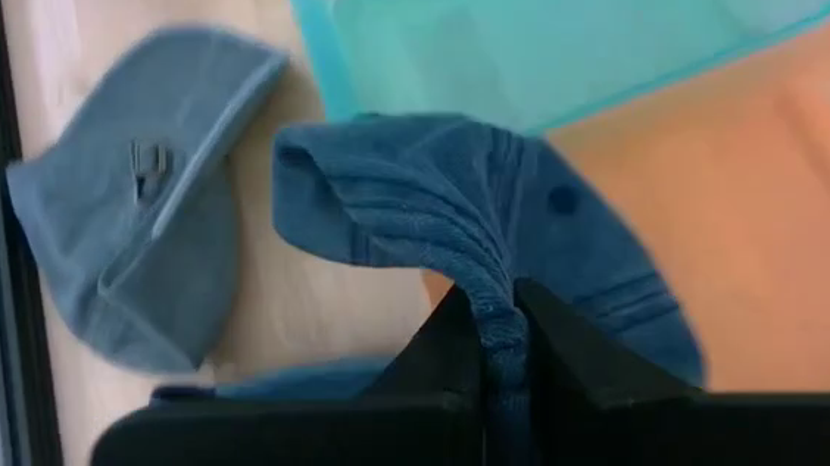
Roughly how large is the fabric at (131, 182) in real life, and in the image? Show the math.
Physical size ~ 21.8 cm
Endpoints: (95, 349), (165, 30)
Apparent size = sqrt((165 - 95)**2 + (349 - 30)**2) = 327 px
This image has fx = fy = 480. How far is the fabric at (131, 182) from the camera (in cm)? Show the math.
Distance from the camera = focal length * physical size / apparent size = 480 * 21.8 / 327 = 32.0 cm
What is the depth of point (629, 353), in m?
0.069
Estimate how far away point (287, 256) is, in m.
0.306
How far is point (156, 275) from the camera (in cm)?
23.9
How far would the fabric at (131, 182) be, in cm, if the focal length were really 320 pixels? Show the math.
Distance from the camera = focal length * physical size / apparent size = 320 * 21.8 / 327 = 21.3 cm
